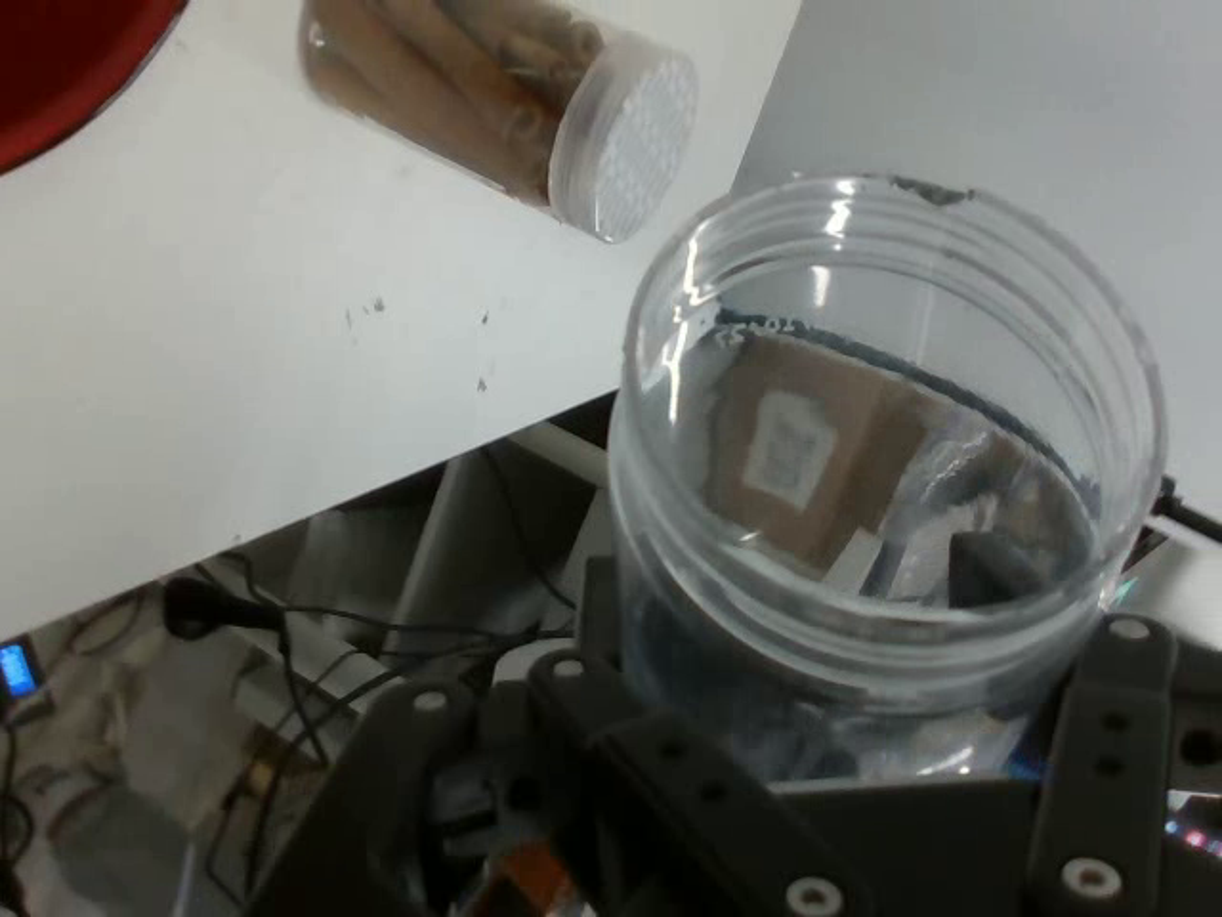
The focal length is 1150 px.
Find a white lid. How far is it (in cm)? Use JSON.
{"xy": [625, 128], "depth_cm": 35.4}
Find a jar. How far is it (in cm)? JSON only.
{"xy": [566, 109], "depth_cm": 35.3}
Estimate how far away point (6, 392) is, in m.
0.351
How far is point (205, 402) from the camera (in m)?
0.433
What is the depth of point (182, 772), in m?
1.603
